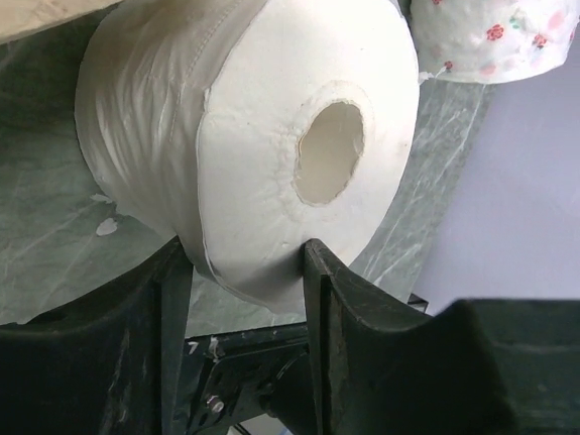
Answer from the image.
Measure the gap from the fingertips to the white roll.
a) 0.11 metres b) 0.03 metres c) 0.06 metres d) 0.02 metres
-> c
